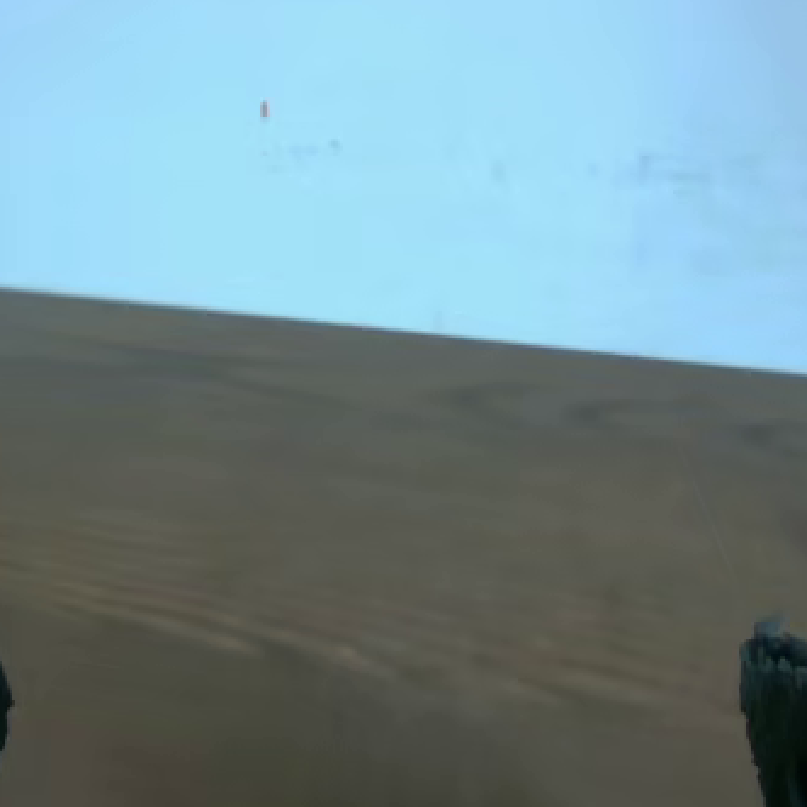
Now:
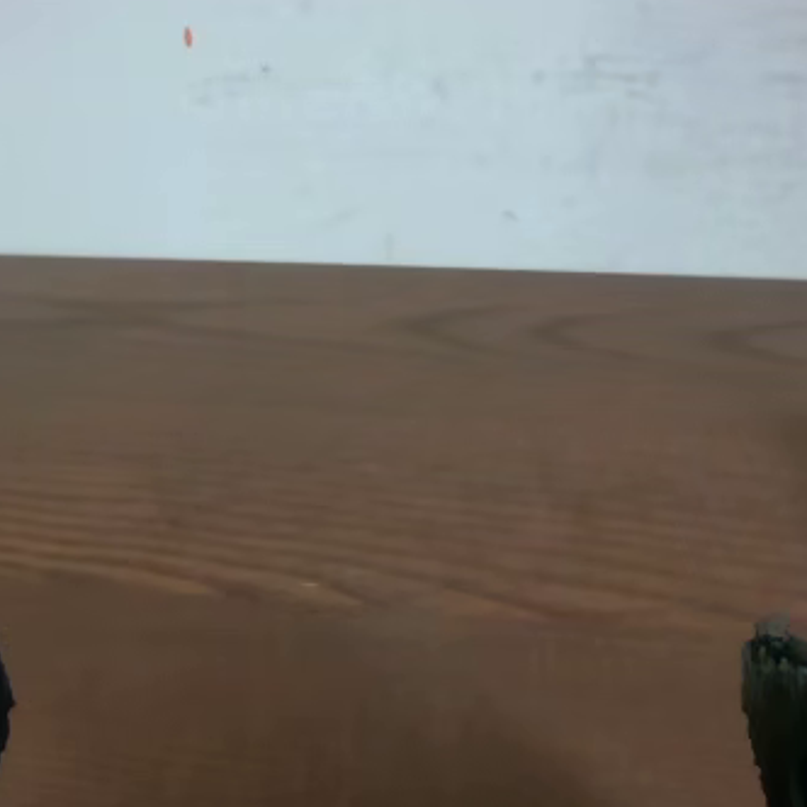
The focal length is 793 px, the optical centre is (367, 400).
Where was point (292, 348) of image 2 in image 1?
[340, 412]
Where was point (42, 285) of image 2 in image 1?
[106, 329]
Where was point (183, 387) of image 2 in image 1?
[235, 443]
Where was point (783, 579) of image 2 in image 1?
hidden
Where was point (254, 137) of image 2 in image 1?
[318, 206]
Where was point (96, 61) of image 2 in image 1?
[177, 126]
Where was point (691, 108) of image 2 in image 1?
[740, 210]
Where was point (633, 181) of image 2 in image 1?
[679, 273]
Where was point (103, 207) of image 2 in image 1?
[169, 259]
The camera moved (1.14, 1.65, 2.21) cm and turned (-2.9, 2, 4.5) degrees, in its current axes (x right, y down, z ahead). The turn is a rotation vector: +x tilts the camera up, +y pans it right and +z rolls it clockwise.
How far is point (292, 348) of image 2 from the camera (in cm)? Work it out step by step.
Same point in image 1: (340, 412)
Lens distortion: small
Corrected for the turn = (340, 412) rotated by (2.9, -2, -4.5) degrees = (312, 375)
Parallax in y = 375 - 348 = 27 px
Pixels from centre = 375 - 400 = -25 px
Depth = (focal length × move down - pixels from centre × move ahead) / parallax = (793 × 1.65 - (-25) × 2.21) / 27 = (1308.45 - (-55.25)) / 27 = 1363.7 / 27 = 50.5 cm
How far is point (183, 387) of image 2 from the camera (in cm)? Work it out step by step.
Same point in image 1: (235, 443)
Lens distortion: small
Corrected for the turn = (235, 443) rotated by (2.9, -2, -4.5) degrees = (209, 414)
Parallax in y = 414 - 387 = 27 px
Pixels from centre = 414 - 400 = 14 px
Depth = (focal length × move down - pixels from centre × move ahead) / parallax = (793 × 1.65 - 14 × 2.21) / 27 = (1308.45 - 30.94) / 27 = 1277.51 / 27 = 47.3 cm
